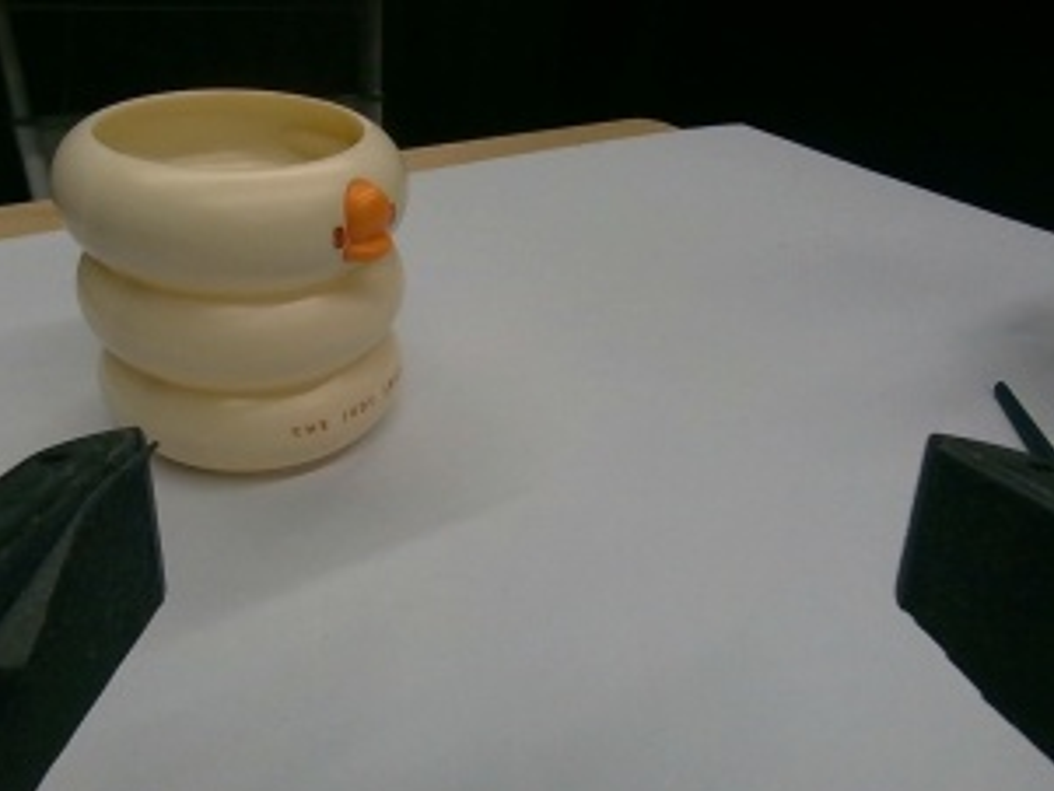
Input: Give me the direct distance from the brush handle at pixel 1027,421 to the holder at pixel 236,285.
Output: About 31.2 centimeters.
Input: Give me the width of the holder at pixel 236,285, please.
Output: About 9.6 centimeters.
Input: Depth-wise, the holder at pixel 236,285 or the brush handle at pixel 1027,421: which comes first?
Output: The holder.
